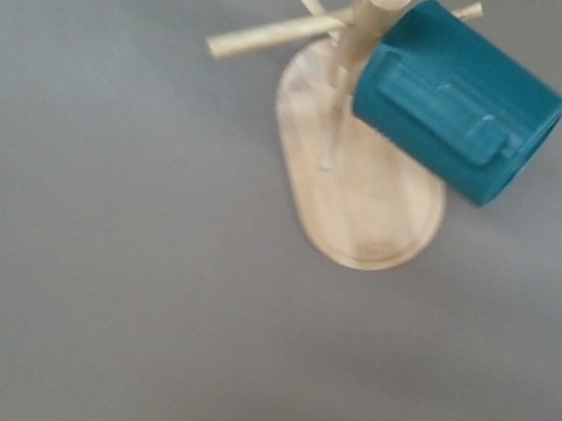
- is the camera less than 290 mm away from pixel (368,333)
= no
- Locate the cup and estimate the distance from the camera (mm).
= (459,104), 278 mm
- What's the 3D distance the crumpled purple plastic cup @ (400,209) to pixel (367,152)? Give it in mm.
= no crumpled purple plastic cup visible
